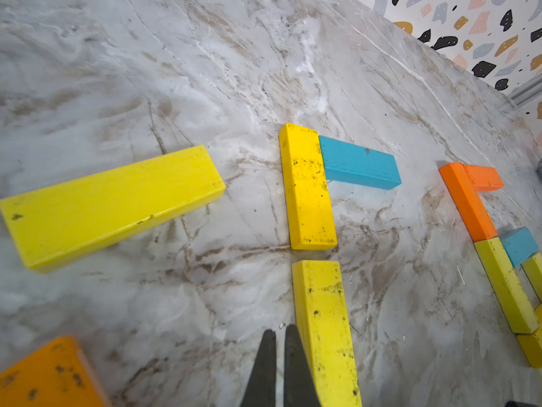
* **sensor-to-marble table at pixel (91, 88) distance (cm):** 13.7
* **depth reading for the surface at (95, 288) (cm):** 10.4
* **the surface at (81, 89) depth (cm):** 13.5
